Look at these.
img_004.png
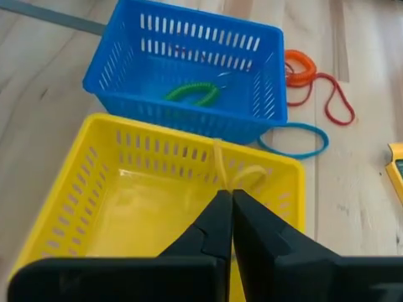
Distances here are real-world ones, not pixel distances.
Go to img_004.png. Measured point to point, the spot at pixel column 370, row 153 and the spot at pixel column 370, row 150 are 0.4 cm apart.
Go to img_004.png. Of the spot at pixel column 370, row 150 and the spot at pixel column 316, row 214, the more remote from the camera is the spot at pixel column 370, row 150.
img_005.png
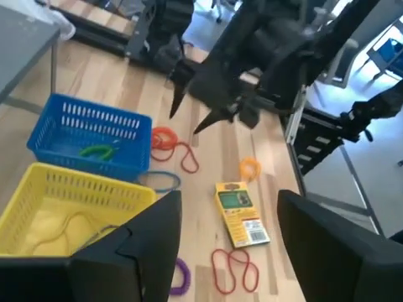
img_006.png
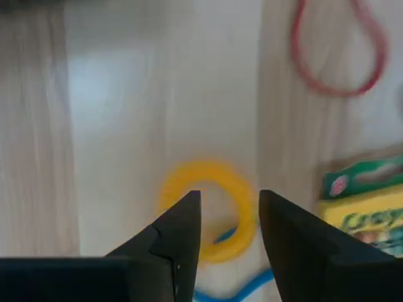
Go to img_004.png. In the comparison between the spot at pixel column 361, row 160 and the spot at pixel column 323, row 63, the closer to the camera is the spot at pixel column 361, row 160.
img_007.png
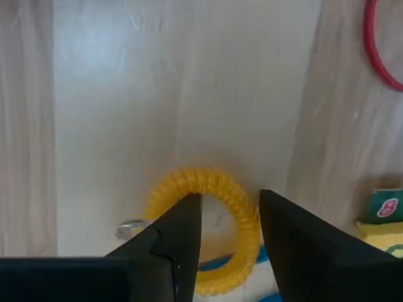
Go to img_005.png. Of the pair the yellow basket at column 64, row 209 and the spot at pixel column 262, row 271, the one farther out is the spot at pixel column 262, row 271.
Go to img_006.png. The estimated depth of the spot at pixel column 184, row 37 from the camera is 12.4 cm.
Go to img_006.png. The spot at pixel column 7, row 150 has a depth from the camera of 12.6 cm.
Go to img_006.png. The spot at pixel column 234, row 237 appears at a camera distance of 14.3 cm.
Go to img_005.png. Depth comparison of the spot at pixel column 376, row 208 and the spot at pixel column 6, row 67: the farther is the spot at pixel column 376, row 208.
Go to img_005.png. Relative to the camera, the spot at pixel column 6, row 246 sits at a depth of 28.2 cm.
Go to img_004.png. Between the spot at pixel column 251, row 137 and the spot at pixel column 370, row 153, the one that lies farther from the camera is the spot at pixel column 370, row 153.
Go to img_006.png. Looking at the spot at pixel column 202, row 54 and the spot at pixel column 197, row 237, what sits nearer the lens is the spot at pixel column 197, row 237.
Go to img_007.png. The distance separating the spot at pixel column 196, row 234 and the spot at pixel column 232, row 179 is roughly 2.8 cm.
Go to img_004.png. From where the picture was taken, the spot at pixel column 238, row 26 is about 25.3 cm away.
